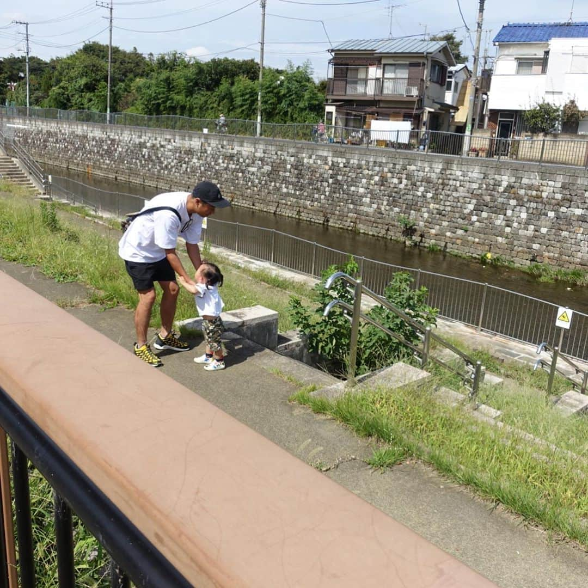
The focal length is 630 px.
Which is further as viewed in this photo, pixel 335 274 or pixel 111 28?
pixel 111 28

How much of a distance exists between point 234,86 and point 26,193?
30.3 meters

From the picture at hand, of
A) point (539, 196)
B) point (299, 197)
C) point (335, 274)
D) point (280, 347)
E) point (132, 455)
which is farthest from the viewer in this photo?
point (299, 197)

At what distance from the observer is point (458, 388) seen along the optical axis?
7.95 metres

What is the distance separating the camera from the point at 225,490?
98 cm

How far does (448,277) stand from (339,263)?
438 cm

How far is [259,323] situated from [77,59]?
78205 mm

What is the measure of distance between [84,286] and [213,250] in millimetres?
11945

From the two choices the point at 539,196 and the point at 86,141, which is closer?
the point at 539,196

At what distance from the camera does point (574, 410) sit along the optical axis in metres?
8.70

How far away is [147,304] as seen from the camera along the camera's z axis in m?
5.77

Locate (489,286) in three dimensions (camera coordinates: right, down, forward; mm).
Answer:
(4541, -171, 14633)

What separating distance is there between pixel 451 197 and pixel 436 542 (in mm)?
23265

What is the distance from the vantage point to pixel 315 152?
31219 millimetres

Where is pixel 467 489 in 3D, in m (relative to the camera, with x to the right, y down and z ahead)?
(1.12, 1.26, 4.05)

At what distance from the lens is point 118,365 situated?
141 centimetres

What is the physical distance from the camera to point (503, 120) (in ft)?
123

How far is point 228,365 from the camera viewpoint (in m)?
6.00

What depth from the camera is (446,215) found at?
2570 cm

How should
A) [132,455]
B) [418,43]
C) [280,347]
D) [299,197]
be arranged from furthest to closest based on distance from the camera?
[418,43]
[299,197]
[280,347]
[132,455]

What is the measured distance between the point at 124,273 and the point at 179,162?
33.5 meters

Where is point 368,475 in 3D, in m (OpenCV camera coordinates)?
(0.50, 1.21, 4.21)
